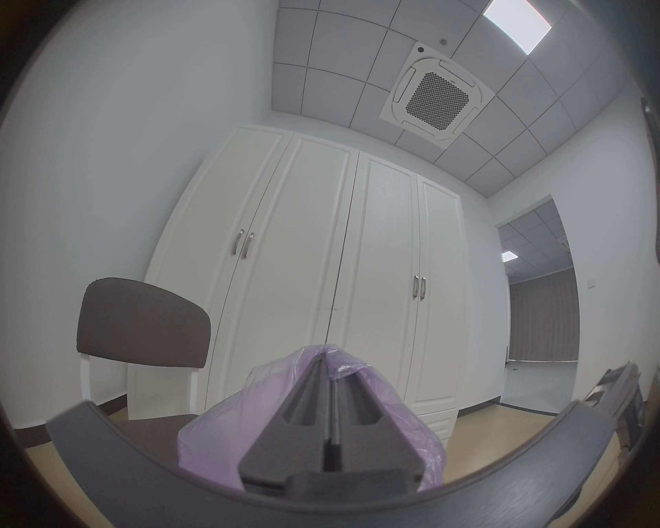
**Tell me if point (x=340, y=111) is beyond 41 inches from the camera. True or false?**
true

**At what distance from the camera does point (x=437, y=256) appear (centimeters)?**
around 86.6 centimeters

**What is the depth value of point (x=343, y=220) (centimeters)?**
around 79.1 centimeters

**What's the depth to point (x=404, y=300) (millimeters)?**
around 754 millimeters

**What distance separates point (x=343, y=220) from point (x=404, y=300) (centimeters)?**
around 45.3 centimeters

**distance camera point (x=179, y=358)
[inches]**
around 14.7 inches

